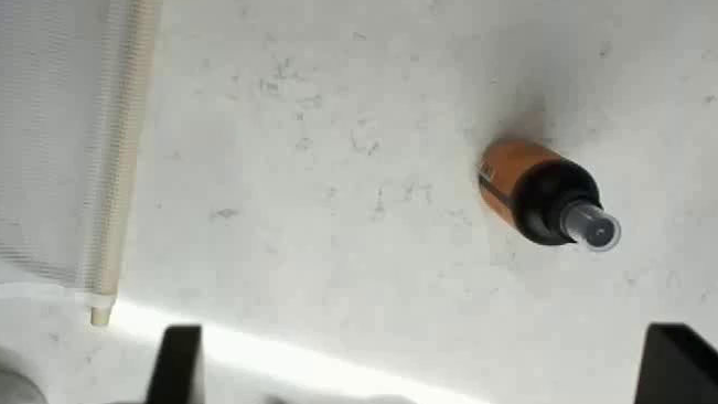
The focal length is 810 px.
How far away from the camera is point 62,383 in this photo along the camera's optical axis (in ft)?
1.706

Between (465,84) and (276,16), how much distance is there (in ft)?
0.402

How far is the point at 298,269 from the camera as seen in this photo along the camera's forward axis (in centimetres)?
52.7

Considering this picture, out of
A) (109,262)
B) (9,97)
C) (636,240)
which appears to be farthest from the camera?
(636,240)

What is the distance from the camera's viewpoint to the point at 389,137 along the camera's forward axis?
51.2 cm

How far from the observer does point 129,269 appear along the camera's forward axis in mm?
507

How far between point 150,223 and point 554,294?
10.77 inches

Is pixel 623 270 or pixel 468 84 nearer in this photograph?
pixel 468 84

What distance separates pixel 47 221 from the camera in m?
0.490

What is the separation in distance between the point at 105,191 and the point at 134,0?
4.56 inches

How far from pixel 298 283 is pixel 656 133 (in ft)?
0.804

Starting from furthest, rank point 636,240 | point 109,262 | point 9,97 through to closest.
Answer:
point 636,240 > point 109,262 > point 9,97

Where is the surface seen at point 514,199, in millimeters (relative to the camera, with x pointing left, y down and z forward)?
(-84, -1, 460)

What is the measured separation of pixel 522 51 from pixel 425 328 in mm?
189

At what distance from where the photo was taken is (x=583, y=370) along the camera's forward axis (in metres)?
0.583

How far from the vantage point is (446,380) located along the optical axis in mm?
568

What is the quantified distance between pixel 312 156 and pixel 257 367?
150 mm

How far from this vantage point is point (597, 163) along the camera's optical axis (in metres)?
0.538

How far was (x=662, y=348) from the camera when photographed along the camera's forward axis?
0.510 feet

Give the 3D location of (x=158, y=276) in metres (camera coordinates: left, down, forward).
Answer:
(0.130, 0.048, 0.512)

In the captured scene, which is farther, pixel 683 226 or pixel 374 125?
pixel 683 226

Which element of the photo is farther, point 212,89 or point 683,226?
point 683,226

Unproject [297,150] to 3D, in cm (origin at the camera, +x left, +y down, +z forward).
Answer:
(3.9, -3.2, 50.5)
